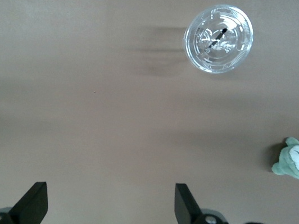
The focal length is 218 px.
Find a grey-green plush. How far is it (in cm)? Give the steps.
Pixel: (294, 160)
Opposite edges: (288, 175), (296, 139)
Size in pixels = √((296 - 288)² + (175 - 139)²) = 37 px
Physical size ≈ 8.5 cm
Distance from the camera = focal length · physical size / size in pixels = 218 · 8.5 / 37 = 50.1 cm
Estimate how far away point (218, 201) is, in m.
0.565
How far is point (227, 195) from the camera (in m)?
0.557
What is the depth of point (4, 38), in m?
0.480
